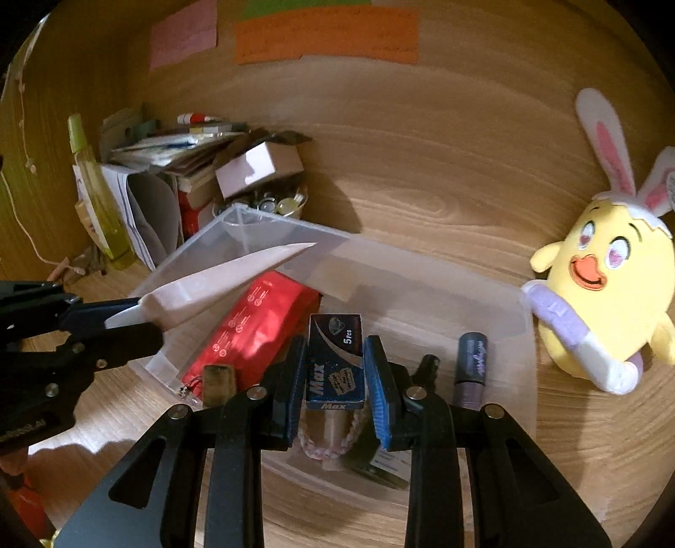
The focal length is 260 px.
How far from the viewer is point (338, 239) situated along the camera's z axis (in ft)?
0.645

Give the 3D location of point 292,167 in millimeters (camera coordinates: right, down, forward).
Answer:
(-44, -122, 264)

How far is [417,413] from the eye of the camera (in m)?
0.072

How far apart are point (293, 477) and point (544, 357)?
258 millimetres

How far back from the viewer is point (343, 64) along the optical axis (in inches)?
7.72

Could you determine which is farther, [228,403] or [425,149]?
[425,149]

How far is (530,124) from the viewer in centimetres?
16.6

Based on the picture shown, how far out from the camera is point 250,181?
24.1cm

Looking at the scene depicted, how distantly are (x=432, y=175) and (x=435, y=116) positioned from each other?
6.6 centimetres

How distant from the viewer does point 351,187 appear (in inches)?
11.51

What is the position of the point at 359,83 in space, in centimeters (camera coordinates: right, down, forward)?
(2.7, -19.8, 20.7)

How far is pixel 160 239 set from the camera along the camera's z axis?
9.66 inches

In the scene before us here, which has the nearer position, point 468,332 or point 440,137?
point 468,332

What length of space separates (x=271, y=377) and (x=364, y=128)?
25.3 cm

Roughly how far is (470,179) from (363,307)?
17.7 centimetres

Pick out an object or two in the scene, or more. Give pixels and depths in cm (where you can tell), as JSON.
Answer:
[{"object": "purple tube", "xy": [471, 367], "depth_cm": 16.7}, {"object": "red packet", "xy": [253, 333], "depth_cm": 19.2}, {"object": "yellow chick plush", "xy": [608, 287]}]

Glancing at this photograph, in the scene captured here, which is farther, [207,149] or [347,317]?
[207,149]

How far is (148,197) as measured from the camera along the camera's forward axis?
0.210m
